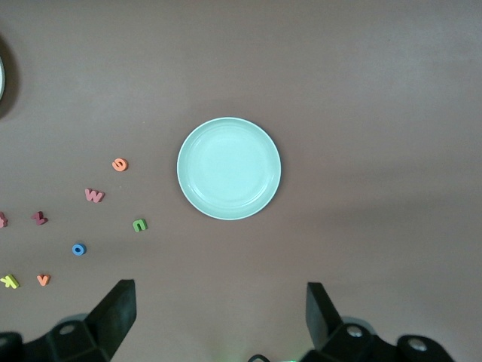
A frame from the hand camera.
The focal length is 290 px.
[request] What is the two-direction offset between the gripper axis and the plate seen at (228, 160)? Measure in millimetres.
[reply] 13 to the left / 55 up
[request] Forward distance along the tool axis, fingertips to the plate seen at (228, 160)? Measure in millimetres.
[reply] 416
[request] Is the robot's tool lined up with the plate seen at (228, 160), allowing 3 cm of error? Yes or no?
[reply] No.
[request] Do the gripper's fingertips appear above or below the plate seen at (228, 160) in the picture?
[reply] Below.
